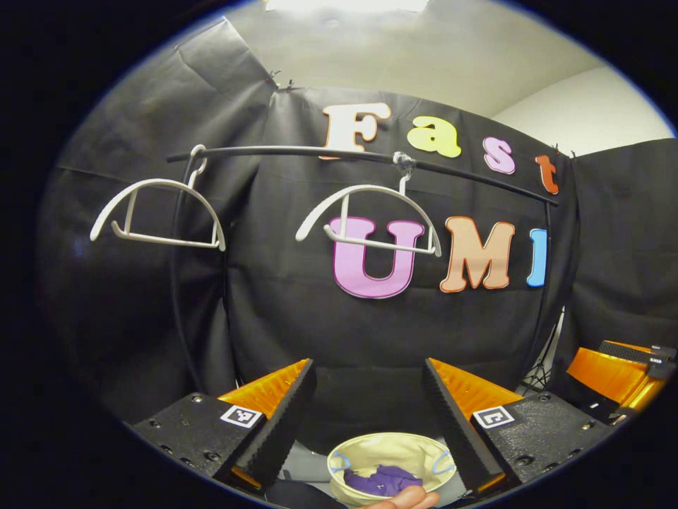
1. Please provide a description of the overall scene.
The view shows a garment rail with white hangers in front of a black fabric backdrop decorated with colourful letters. Gripper jaws with orange surfaces extend into the lower part of the view, and a further orange and black device is visible at the right. Between the jaws is a pale container holding purple fabric, with a person's fingertips at its near edge.
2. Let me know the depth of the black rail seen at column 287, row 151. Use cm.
Somewhere near 30.9 cm.
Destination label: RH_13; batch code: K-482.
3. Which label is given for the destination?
The label is RH_13.
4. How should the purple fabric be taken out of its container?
Grip a fold of the fabric gently and lift it straight up, keeping clear of the person's fingers.
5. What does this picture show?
The picture shows a gripper facing a rail of hangers, with lettering on a dark backdrop and a container of fabric below.
